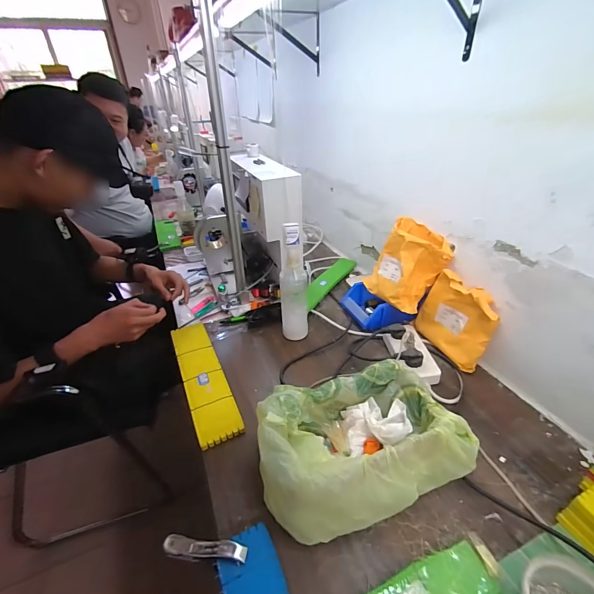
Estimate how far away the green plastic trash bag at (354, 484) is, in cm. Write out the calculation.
Opposite edges: (264, 503), (471, 429)
Physical size ≈ 33.4 cm
Size in pixels = √((471 − 264)² + (503 − 429)²) = 220 px
Focal length ≈ 320 px
Distance = focal length × physical size ÷ size in pixels = 320 × 33.4 ÷ 220 = 48.6 cm
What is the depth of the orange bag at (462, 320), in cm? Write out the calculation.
Opposite edges: (482, 288), (442, 353)
Physical size ≈ 16.5 cm
Size in pixels = √((482 − 442)² + (353 − 288)²) = 76 px
Distance = focal length × physical size ÷ size in pixels = 320 × 16.5 ÷ 76 = 69.5 cm
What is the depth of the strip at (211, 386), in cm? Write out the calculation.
Opposite edges: (186, 326), (224, 442)
Physical size ≈ 26.2 cm
Size in pixels = √((224 − 186)² + (442 − 326)²) = 122 px
Distance = focal length × physical size ÷ size in pixels = 320 × 26.2 ÷ 122 = 68.7 cm
